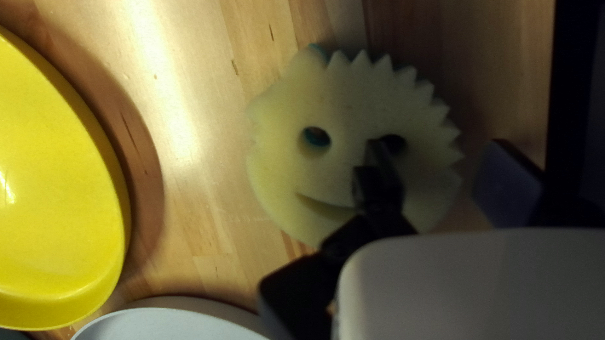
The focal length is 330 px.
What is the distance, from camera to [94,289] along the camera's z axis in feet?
0.843

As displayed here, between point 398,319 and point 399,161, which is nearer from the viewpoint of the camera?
point 398,319

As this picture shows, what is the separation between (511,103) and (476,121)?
17 millimetres

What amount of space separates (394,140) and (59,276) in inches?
11.09

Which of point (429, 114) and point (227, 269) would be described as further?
point (227, 269)

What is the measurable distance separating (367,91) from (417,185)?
0.143 feet

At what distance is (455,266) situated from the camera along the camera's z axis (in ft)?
0.233

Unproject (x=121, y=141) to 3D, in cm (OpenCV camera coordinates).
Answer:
(-11.3, -1.7, 21.2)

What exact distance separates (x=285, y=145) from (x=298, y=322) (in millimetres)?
82

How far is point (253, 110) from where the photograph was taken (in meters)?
0.152

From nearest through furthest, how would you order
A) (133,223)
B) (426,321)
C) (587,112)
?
(426,321) < (587,112) < (133,223)

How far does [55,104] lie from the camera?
0.666ft

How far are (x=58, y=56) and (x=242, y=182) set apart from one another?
0.425ft

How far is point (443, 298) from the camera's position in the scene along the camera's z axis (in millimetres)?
65

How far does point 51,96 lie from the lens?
20.1 cm

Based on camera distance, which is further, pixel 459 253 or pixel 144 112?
pixel 144 112

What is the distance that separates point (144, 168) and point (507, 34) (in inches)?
8.52

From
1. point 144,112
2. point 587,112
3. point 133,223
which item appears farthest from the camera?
point 133,223

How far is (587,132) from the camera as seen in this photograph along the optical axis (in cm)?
16.8

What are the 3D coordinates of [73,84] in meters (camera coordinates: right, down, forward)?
(-0.136, -0.051, 0.201)

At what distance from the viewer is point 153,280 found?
25.9 centimetres

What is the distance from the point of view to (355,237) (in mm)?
108

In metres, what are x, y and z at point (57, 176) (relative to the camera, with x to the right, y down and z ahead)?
(-0.165, 0.005, 0.228)
